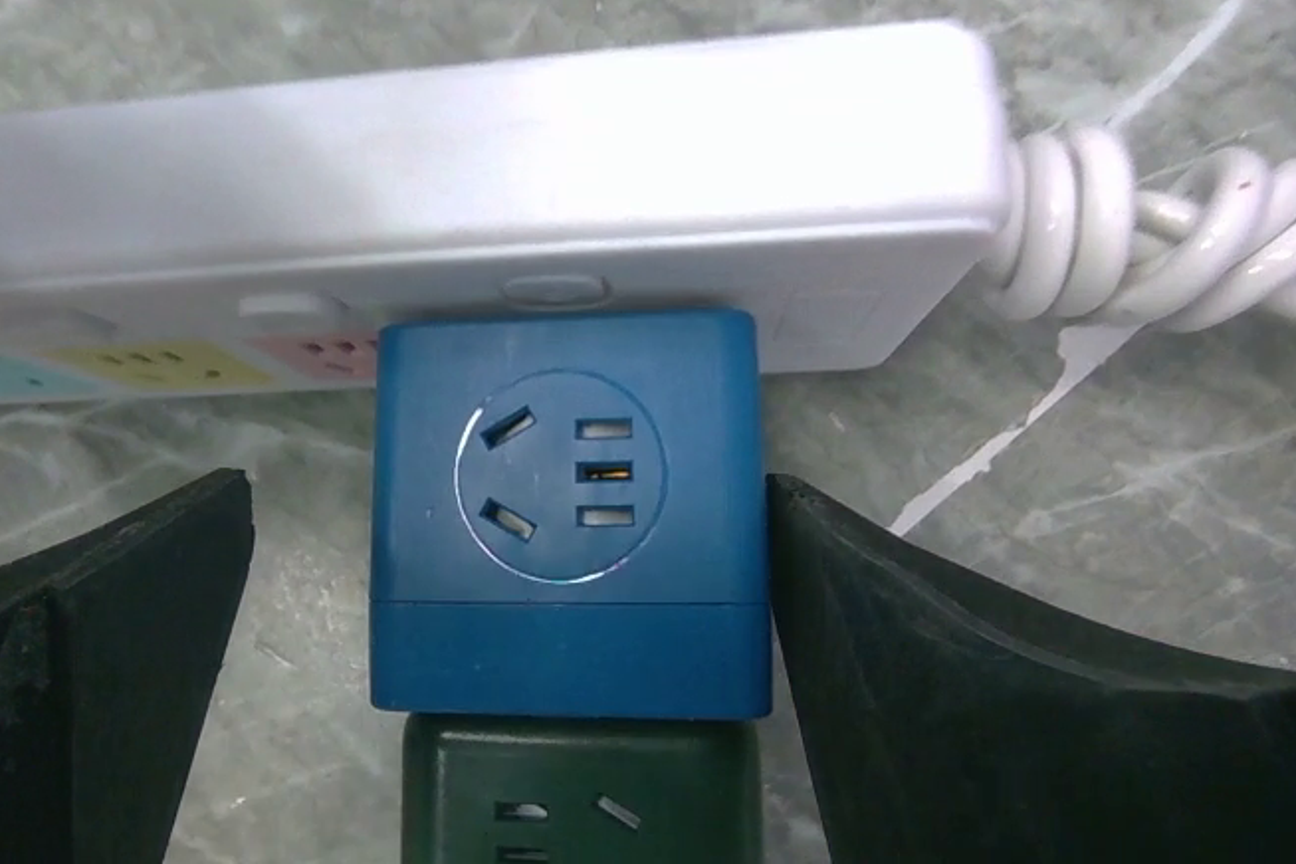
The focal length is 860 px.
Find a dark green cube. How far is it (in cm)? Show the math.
Location: (571, 795)
Endpoints: (403, 789), (757, 789)
Size in pixels = 757 - 403 = 354 px
Actual size ≈ 5.2 cm
Distance = focal length * actual size / size in pixels = 860 * 5.2 / 354 = 12.6 cm
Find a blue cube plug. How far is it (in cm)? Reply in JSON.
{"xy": [571, 510], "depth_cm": 12.2}
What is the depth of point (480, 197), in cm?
11.5
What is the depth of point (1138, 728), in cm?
5.4
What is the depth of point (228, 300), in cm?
13.1
